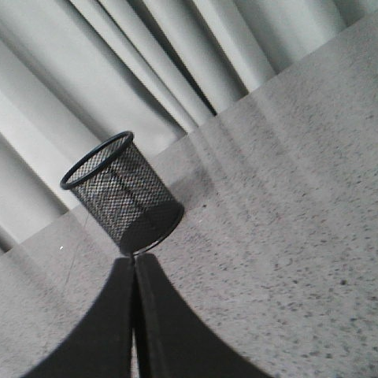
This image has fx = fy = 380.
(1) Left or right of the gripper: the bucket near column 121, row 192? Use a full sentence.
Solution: Relative to the end effector, the bucket near column 121, row 192 falls on the left.
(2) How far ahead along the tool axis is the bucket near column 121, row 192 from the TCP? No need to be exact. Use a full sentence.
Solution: Measured along the approach axis, the fingertips are short of the bucket near column 121, row 192 by 23 cm.
